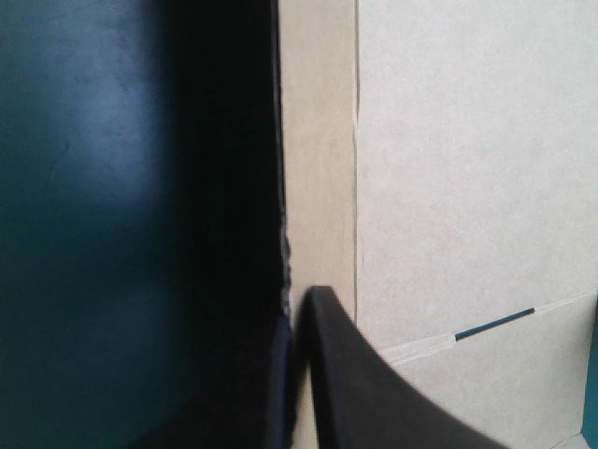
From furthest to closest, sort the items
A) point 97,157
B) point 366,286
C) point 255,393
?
point 366,286 > point 97,157 > point 255,393

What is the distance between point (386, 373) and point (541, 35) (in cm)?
21.7

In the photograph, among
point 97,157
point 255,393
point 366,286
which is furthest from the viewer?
point 366,286

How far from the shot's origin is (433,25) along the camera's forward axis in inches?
7.85

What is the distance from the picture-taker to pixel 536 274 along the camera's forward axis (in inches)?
10.26

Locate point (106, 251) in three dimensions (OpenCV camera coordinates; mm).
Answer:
(-61, 16, 150)

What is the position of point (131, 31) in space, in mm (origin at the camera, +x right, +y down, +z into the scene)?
(-50, -52, 143)

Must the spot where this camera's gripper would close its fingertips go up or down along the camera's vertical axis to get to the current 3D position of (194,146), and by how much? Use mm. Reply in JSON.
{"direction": "up", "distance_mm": 50}

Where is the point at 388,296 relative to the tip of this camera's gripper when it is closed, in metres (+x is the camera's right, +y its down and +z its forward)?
(0.041, 0.012, 0.093)

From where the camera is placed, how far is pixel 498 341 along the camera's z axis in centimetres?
25.6

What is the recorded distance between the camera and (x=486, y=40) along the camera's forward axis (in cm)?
21.5

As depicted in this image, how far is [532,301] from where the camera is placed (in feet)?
0.863

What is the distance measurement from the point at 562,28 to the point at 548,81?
2.8cm

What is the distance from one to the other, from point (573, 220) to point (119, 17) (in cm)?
25.6

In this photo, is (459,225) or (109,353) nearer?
(109,353)

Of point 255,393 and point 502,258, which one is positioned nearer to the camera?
point 255,393

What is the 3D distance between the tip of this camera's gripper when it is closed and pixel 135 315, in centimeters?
6.8

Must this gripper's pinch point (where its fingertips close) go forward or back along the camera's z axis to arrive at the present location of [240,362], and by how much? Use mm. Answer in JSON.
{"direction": "back", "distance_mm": 38}

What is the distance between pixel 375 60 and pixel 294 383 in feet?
0.441

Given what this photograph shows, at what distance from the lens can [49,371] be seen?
0.149 meters

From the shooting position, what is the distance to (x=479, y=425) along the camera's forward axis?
0.260 metres

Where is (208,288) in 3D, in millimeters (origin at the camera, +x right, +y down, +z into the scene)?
(-31, 31, 166)

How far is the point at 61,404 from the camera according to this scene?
0.498 feet

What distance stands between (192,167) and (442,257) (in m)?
0.132

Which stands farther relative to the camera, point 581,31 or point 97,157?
point 581,31

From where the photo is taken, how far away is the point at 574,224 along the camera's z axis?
0.882 ft

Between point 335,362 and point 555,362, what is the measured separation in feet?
0.859
